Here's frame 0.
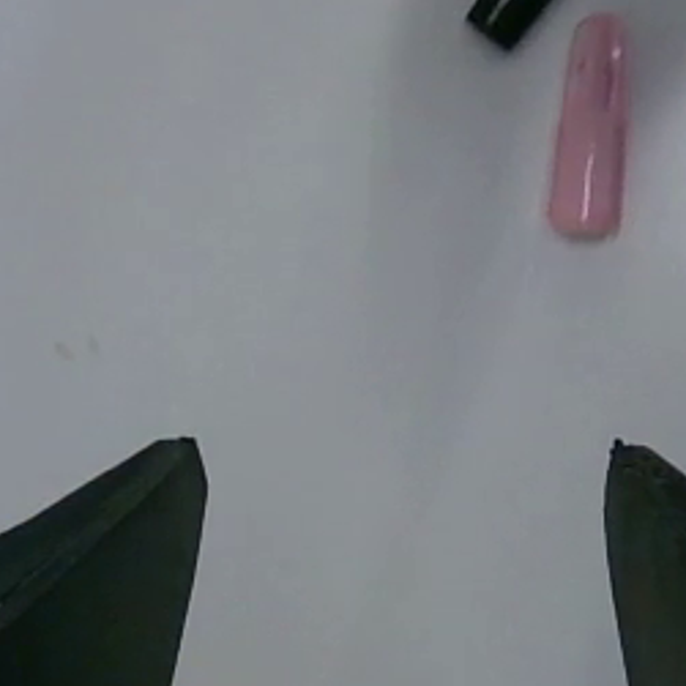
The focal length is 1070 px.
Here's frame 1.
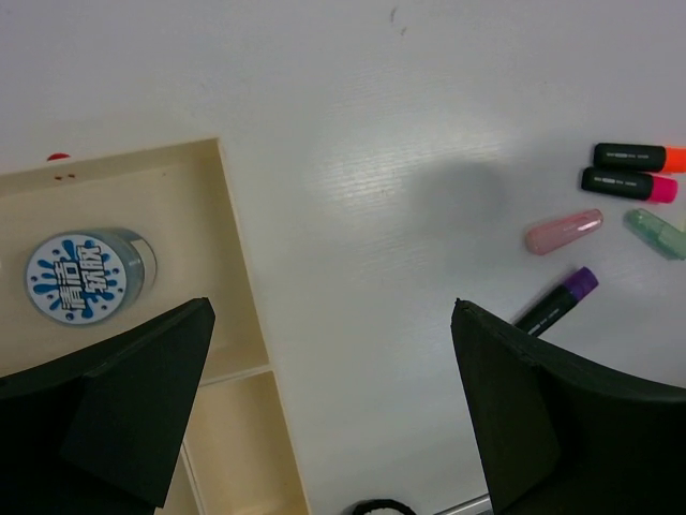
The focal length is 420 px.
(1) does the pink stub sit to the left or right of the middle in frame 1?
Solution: Right
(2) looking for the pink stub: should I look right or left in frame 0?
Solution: Right
